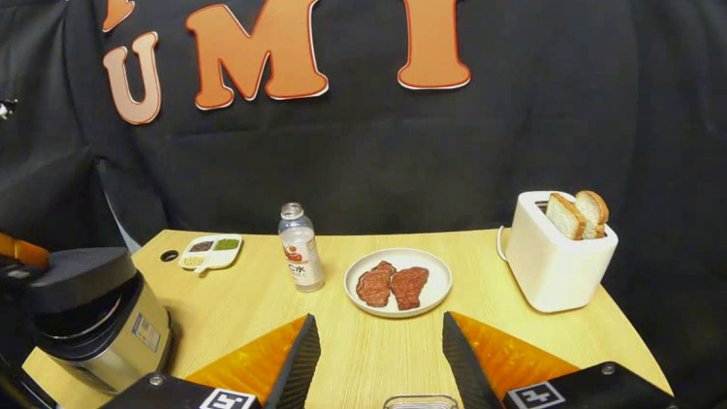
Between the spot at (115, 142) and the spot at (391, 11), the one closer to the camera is the spot at (391, 11).
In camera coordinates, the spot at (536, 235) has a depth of 45 centimeters.
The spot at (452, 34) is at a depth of 56 centimeters.
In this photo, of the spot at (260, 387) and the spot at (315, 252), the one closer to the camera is the spot at (260, 387).
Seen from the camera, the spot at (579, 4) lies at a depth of 46 centimeters.
